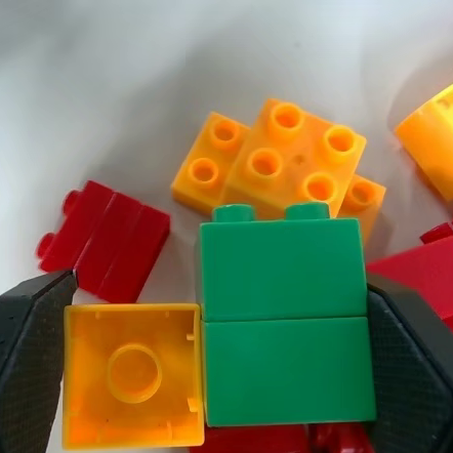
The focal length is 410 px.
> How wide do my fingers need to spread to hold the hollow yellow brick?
29 mm.
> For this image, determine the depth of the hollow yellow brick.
87 mm.
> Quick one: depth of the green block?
81 mm.
